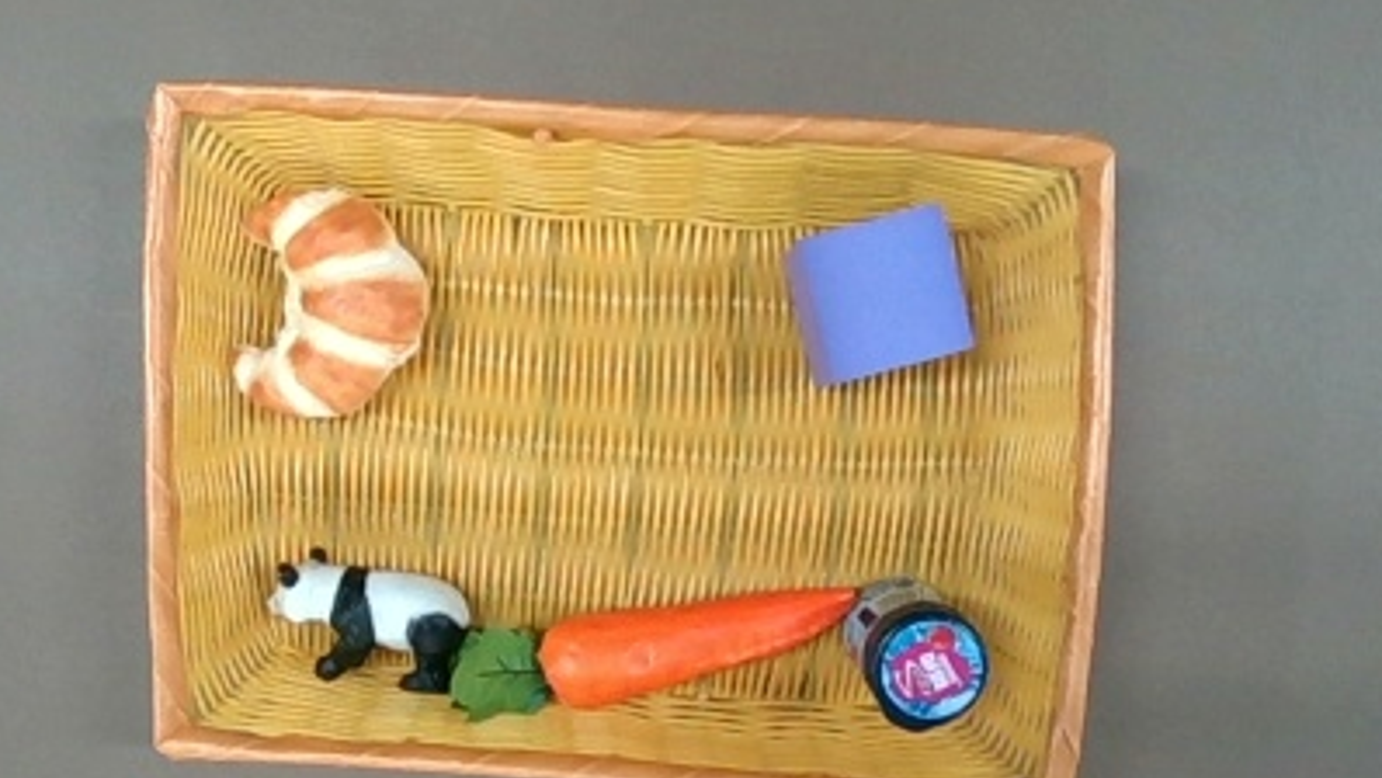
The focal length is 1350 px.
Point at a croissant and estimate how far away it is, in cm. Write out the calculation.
Pixel: (338, 307)
Endpoints: (321, 417), (351, 197)
Size in the image = sqrt((351 - 321)**2 + (417 - 197)**2) = 222 px
True size ~ 9.4 cm
Depth = focal length * true size / size in the image = 1350 * 9.4 / 222 = 57.2 cm
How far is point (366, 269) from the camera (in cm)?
56.6
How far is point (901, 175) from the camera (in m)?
0.556
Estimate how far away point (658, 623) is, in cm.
60.1
